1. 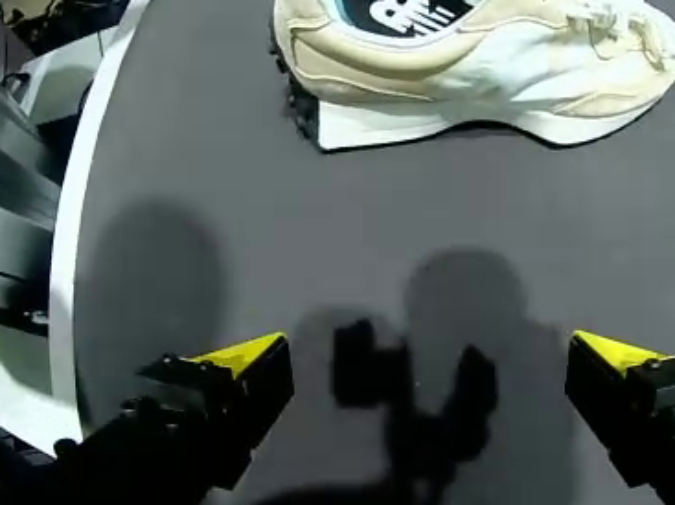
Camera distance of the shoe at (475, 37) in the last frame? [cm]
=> It's roughly 15.2 centimeters from the lens.
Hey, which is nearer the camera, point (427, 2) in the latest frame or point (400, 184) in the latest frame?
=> Point (427, 2) in the latest frame, it seems.
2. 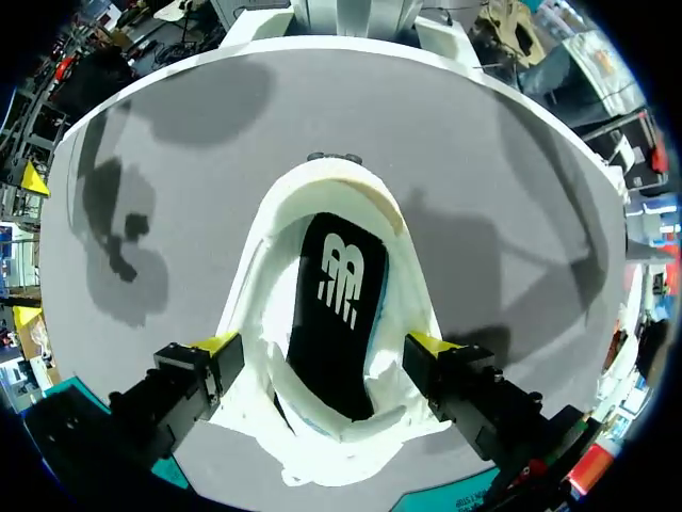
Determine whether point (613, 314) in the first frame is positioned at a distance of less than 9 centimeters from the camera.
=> No
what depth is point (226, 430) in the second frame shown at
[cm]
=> Its depth is about 19.0 centimeters.
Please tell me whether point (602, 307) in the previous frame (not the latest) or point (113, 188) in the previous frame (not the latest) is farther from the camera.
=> Point (113, 188) in the previous frame (not the latest), I'd say.
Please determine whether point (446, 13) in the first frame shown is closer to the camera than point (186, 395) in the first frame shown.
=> No
